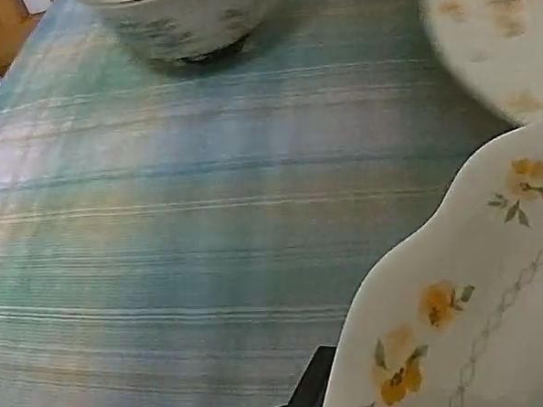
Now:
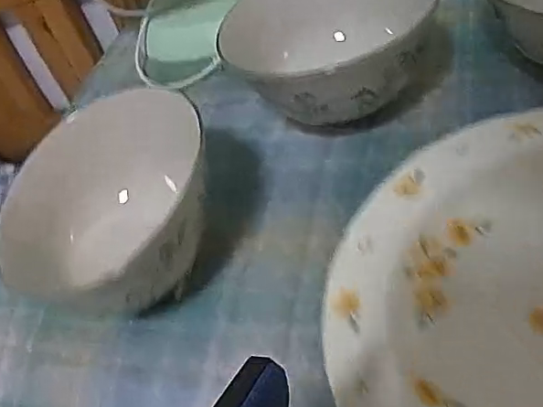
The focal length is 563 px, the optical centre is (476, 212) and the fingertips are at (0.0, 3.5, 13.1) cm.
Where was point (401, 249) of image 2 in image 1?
out of view
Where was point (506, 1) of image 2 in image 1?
out of view
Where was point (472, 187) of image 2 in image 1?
out of view
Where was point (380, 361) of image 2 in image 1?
[485, 45]
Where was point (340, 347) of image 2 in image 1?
[450, 33]
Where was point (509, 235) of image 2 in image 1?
out of view
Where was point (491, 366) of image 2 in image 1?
out of view
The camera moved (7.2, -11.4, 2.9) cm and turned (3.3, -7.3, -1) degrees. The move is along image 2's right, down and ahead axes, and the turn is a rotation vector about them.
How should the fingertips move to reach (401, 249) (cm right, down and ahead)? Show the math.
Same point in image 1: out of view, so can't triangulate
Estimated depth ~ 23.7 cm
Right of the camera = (x - centre x) * depth / focal length = (401 - 476) * 23.7 / 563 = -3.2 cm
Down from the camera = (y - centre y) * depth / focal length = (249 - 212) * 23.7 / 563 = 1.6 cm
Offset = (right, down, depth) - fingertips = (-3.2, 1.6, 23.7) - (0.0, 3.5, 13.1) = (-3.2, -1.9, 10.6) cm
If I closed now, would that point be between the fingertips? no
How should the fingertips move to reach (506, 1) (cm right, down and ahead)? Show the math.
Same point in image 1: out of view, so can't triangulate
Estimated depth ~ 27.9 cm
Right of the camera ~ 1.6 cm
Down from the camera ~ -11.0 cm
Offset = (right, down, depth) - fingertips = (1.6, -11.0, 27.9) - (0.0, 3.5, 13.1) = (1.6, -14.5, 14.8) cm
If I closed now, would that point be between the fingertips? no
